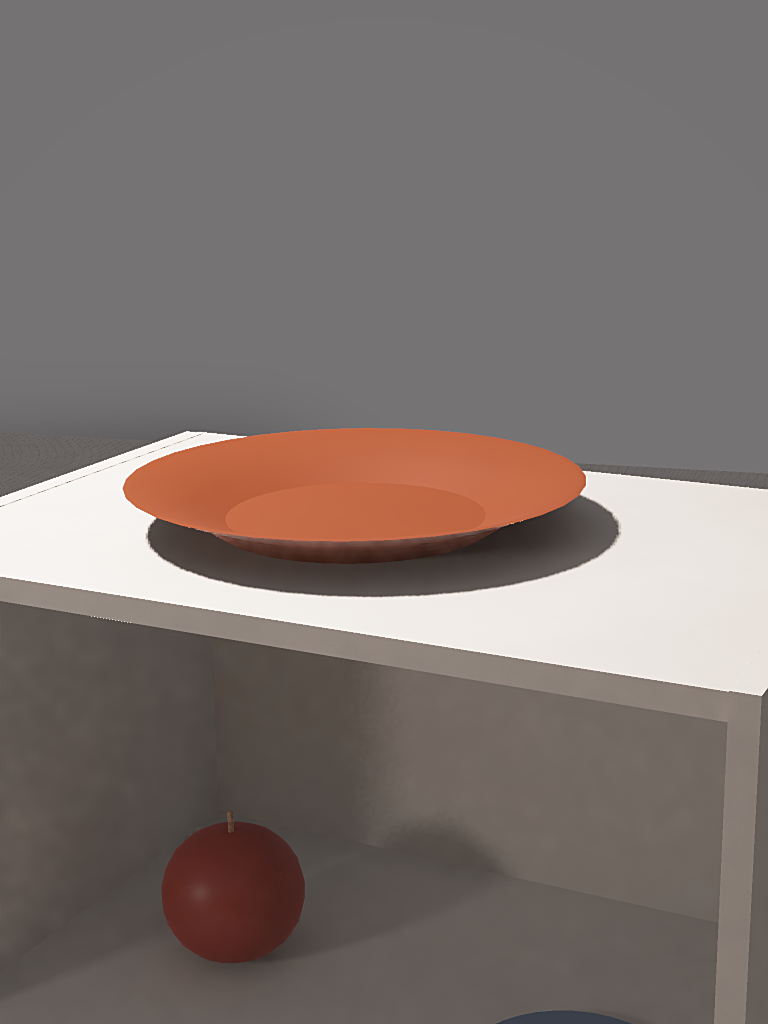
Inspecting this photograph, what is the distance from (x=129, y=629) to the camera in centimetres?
80.8

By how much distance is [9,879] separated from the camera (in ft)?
2.44

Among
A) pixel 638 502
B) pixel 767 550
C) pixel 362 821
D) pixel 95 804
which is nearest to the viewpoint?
pixel 767 550

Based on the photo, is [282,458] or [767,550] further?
[282,458]

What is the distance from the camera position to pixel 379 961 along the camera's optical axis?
0.75 metres

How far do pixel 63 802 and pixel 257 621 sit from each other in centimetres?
25.9

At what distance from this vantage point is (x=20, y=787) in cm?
74.4

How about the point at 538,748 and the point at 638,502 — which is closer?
the point at 638,502

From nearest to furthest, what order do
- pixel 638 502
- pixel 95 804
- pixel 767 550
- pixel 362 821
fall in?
pixel 767 550 → pixel 638 502 → pixel 95 804 → pixel 362 821

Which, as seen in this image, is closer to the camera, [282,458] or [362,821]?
[282,458]

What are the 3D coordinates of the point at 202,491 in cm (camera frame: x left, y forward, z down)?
(7.7, 69.1, -0.9)

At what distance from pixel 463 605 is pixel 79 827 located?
0.30 m

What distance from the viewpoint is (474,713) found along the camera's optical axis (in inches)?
32.03

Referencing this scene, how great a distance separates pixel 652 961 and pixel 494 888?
0.10 m

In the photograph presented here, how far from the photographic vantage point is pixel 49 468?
528.7 centimetres

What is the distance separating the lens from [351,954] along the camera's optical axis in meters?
0.76

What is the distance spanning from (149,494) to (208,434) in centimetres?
19.0

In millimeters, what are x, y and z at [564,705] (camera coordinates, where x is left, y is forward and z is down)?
(-88, 789, 94)

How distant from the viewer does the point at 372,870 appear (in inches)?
32.88

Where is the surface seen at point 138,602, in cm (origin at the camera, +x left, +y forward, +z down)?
(8.8, 58.4, 3.3)

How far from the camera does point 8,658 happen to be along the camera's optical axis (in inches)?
28.59

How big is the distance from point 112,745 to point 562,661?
0.35 metres

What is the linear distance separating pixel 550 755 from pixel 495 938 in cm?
9.2
